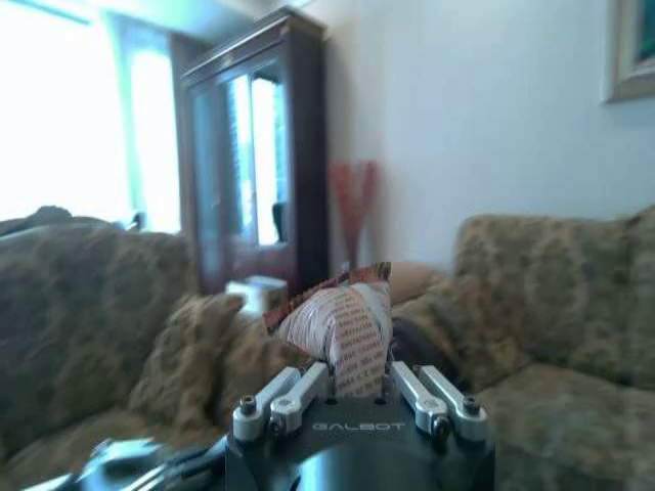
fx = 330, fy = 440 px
At what distance from the camera does the surface at (99, 244) appear?
(1) 3 ft
(2) 5 ft
(2) 5 ft

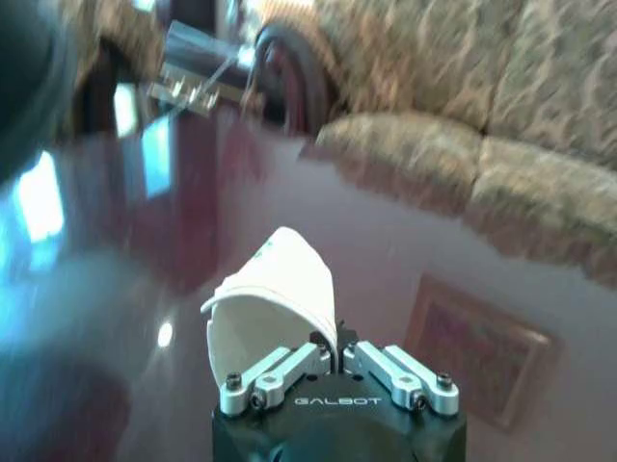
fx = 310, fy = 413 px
At what distance from the camera does the surface at (497, 73) appear?
(1) 4 ft
(2) 7 ft
(3) 3 ft
(4) 2 ft
(1) 4 ft

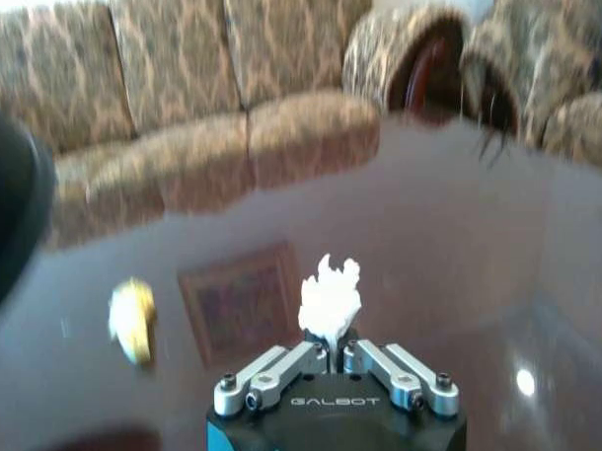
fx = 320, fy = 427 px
At what distance from the camera does the small yellowish scrap at (133, 317) appear?
(1) 1 ft
(2) 2 ft
(1) 1 ft

